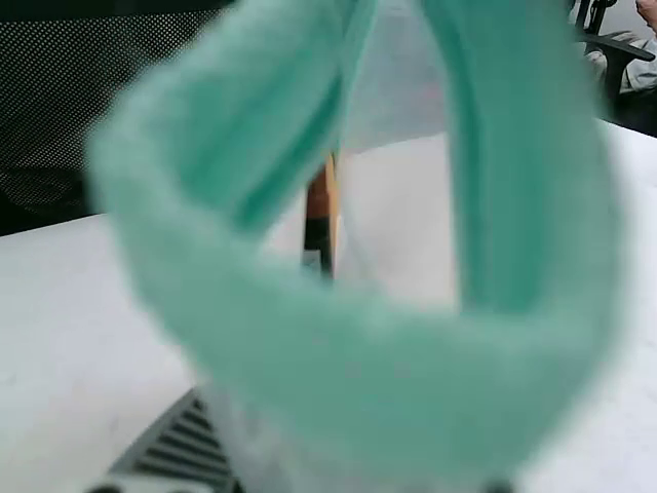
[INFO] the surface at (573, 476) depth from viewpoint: 0.208 meters
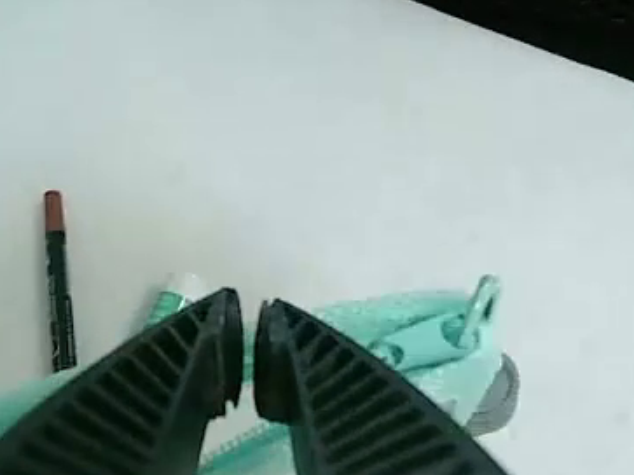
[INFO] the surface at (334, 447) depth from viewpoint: 0.103 meters
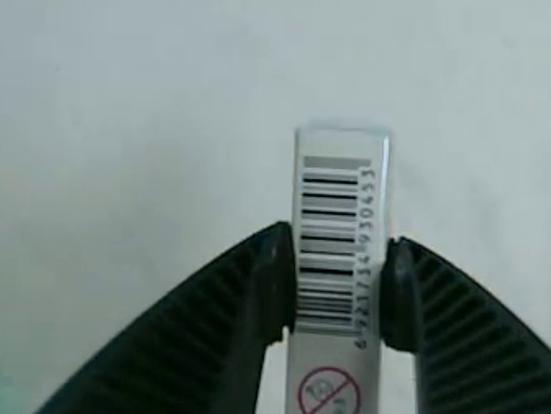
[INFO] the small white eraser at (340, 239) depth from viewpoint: 0.136 meters
